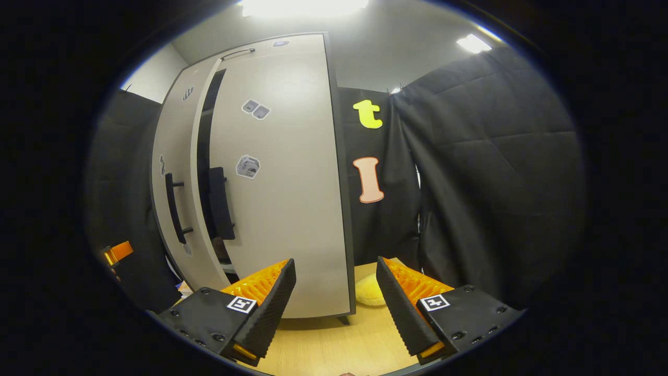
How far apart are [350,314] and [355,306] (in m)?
0.045

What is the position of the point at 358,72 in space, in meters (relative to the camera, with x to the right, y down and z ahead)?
(0.212, -1.195, 1.108)

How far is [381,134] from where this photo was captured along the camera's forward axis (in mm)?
1065

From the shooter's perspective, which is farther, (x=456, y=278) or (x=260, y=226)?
(x=456, y=278)

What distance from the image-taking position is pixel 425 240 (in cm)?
97.4

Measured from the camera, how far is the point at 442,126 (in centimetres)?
74.3

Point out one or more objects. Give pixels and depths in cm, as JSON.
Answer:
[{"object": "door stickers", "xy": [248, 166], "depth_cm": 27.0}]

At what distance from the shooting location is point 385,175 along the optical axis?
40.94 inches

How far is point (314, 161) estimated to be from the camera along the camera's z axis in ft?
0.967

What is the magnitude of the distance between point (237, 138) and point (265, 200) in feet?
0.473

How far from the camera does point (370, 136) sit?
1.038 metres

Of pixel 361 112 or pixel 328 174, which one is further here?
pixel 361 112

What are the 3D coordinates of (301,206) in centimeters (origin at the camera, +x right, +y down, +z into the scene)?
(-6.1, 2.9, 29.8)

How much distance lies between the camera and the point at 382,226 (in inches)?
40.33

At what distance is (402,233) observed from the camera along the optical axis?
1031mm

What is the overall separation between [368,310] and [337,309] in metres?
0.243

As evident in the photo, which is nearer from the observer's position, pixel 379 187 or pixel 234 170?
pixel 234 170

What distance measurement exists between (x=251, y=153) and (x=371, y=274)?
689 millimetres
